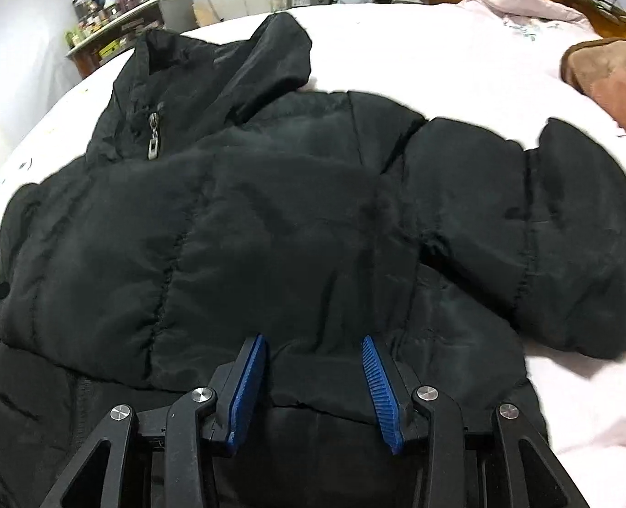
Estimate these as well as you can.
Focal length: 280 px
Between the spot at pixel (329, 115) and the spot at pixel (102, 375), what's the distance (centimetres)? 22.8 centimetres
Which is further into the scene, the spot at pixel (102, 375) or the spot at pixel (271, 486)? The spot at pixel (102, 375)
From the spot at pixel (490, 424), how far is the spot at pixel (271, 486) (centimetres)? 8.1 centimetres
